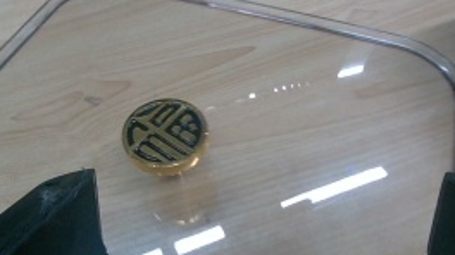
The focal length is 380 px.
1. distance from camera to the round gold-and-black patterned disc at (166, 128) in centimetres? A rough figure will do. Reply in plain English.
Estimated at 14 cm.
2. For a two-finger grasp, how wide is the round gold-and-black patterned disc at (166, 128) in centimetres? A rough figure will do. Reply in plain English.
Just about 3 cm.
